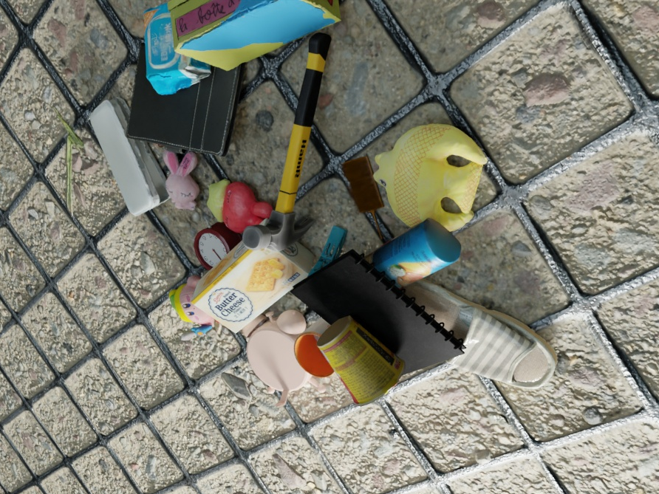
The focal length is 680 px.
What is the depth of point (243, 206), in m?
1.125
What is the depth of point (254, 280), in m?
1.123
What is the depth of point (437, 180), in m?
0.923
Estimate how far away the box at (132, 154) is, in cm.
123.1
